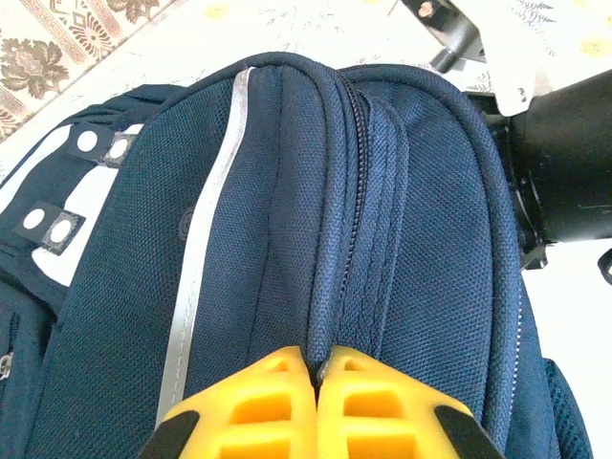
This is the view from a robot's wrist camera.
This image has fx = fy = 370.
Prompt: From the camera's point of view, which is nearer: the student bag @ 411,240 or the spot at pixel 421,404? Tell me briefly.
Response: The spot at pixel 421,404 is closer.

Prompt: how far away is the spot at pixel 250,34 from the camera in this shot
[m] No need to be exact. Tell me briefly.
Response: Maybe 0.42 m.

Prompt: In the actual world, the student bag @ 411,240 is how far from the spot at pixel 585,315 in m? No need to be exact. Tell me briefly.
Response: About 0.28 m, straight-line.

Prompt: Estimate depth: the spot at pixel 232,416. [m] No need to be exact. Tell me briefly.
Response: I'd say 0.07 m.

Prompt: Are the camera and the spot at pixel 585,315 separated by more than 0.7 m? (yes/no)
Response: No

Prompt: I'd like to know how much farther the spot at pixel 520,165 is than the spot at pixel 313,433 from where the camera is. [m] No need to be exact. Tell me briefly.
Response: Roughly 0.07 m.

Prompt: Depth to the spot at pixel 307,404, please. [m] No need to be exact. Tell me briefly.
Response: About 0.06 m.

